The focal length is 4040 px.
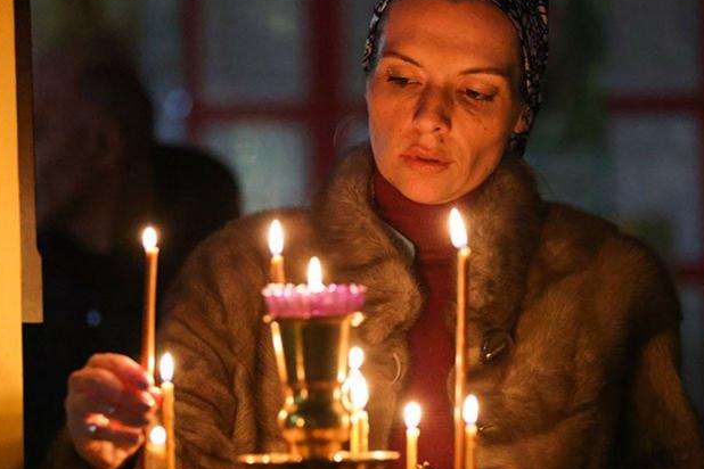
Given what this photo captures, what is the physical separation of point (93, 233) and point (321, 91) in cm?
681

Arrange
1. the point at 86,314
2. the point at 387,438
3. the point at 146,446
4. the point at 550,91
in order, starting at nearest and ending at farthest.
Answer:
the point at 146,446 < the point at 387,438 < the point at 86,314 < the point at 550,91

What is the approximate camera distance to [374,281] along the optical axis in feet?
22.2

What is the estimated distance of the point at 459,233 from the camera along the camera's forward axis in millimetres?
5218

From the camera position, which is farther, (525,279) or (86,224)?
(86,224)

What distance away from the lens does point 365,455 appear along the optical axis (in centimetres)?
511

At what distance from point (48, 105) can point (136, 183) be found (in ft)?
1.35

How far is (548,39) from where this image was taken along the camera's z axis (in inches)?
284

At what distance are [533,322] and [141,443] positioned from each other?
131 cm

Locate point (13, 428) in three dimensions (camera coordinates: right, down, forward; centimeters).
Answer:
(-59, 34, 697)

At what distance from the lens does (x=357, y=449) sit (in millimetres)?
5345

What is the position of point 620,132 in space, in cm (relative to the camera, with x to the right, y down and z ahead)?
(111, -42, 1673)

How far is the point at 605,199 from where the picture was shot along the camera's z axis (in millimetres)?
16566

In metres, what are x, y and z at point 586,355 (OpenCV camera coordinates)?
(0.39, 0.20, 6.79)

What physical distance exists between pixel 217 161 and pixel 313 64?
603cm

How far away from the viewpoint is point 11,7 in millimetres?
6901

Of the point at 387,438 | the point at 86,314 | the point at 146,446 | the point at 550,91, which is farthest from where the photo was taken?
the point at 550,91

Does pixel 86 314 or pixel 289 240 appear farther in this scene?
pixel 86 314

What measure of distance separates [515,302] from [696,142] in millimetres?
10229

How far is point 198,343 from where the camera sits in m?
6.78

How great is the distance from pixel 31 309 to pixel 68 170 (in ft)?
9.82

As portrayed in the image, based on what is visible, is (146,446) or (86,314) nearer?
(146,446)

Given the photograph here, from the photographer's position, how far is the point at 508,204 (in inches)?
272
